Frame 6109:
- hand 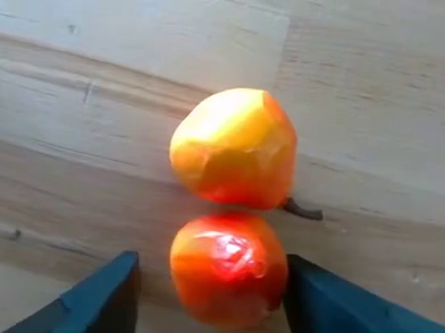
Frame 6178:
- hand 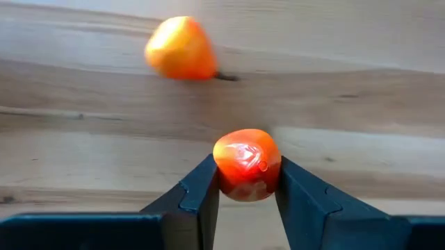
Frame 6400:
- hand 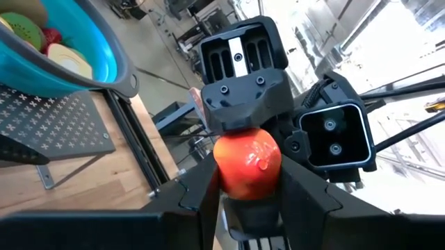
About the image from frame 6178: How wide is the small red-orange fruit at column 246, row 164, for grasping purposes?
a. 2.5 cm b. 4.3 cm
a
